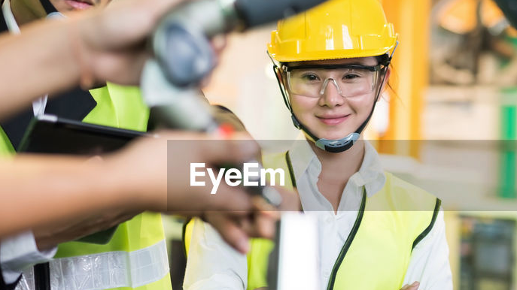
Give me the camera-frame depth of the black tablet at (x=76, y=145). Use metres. 1.733 metres
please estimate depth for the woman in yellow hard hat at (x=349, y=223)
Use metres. 2.314 metres
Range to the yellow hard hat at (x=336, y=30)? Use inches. 90.3 inches
